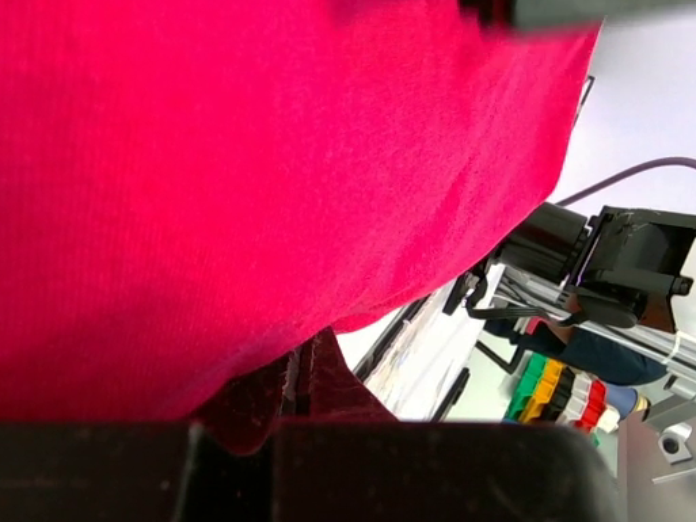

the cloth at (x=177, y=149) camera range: 6.4 centimetres
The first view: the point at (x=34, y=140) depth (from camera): 5.1 centimetres
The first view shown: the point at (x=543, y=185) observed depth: 20.6 centimetres
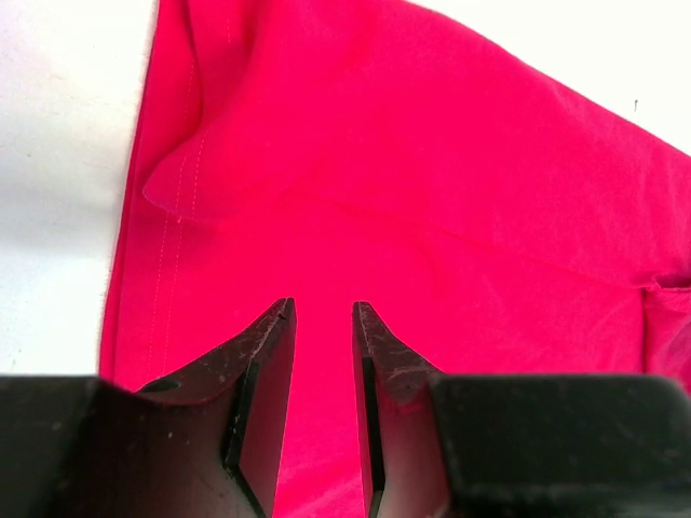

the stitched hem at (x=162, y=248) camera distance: 18.3 centimetres
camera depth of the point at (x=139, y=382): 19.8 centimetres
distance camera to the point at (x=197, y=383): 7.7 centimetres
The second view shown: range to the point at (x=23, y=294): 16.6 centimetres
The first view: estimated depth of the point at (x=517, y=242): 44.3 centimetres
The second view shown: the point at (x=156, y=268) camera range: 18.4 centimetres
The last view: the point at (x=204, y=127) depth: 15.9 centimetres
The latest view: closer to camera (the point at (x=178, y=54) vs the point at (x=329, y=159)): The point at (x=178, y=54)
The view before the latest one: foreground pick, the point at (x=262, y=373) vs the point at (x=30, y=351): The point at (x=30, y=351)
